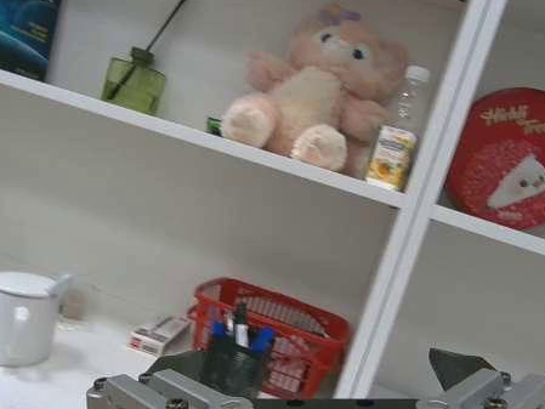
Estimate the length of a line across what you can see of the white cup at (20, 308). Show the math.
Actual size ≈ 11.2 cm
Opposite edges: (4, 365), (30, 274)
Size in the image = √((30 - 4)² + (365 - 274)²) = 95 px
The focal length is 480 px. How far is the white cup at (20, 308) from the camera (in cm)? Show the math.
Distance = focal length · actual size / size in the image = 480 · 11.2 / 95 = 56.6 cm
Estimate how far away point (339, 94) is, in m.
0.712
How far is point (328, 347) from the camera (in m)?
0.679
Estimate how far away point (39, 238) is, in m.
0.915
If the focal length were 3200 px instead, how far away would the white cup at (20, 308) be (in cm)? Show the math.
Distance = focal length · actual size / size in the image = 3200 · 11.2 / 95 = 377.3 cm
